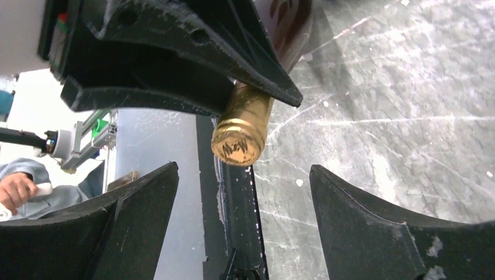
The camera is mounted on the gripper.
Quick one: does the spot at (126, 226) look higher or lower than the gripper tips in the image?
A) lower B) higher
A
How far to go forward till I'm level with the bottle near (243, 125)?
6 mm
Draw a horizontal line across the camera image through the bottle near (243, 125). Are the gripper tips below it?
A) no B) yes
B
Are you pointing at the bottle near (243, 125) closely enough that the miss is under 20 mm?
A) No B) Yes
A
